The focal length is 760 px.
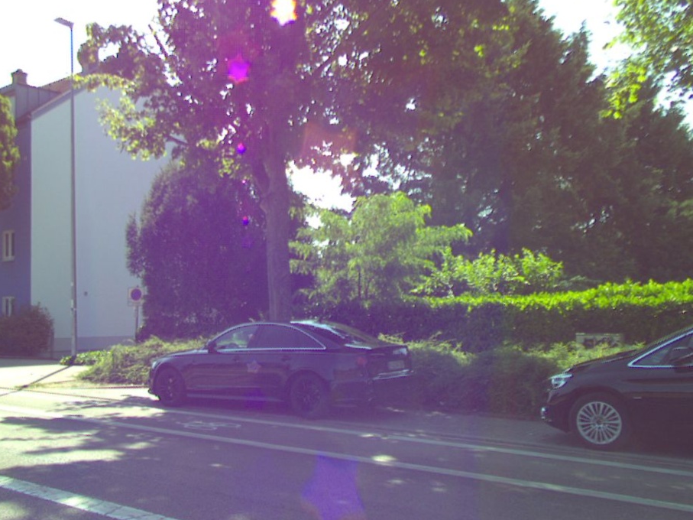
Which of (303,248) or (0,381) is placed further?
(303,248)

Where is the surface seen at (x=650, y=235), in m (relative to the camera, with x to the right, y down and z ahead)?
(15.10, -1.11, 40.98)

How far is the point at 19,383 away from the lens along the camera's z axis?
17.2 m

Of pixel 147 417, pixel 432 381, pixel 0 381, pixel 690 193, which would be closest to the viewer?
pixel 147 417

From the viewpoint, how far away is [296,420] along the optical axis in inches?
446

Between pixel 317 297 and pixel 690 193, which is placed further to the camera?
pixel 690 193

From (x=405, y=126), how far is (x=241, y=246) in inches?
271

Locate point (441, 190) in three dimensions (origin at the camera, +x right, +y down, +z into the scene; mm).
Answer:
(3588, -2607, 30680)

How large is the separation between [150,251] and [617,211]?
32.7 meters

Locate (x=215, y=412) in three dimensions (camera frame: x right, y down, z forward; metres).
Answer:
(-2.14, 2.42, 12.22)

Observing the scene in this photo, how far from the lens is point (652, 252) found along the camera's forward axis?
4187cm

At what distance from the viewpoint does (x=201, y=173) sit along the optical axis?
1904 centimetres

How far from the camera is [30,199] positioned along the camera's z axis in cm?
2940

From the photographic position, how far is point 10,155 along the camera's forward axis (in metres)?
27.3

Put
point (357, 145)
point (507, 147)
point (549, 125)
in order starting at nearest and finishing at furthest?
1. point (357, 145)
2. point (507, 147)
3. point (549, 125)

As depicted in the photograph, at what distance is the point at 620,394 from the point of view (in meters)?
8.98

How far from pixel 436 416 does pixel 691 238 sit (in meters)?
38.8

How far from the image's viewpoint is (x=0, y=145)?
2681 cm

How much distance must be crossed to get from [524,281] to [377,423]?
1172 centimetres

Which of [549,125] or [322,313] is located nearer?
[322,313]

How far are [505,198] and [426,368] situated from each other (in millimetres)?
22213

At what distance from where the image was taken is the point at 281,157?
16104 millimetres

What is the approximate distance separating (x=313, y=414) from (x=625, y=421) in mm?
4271
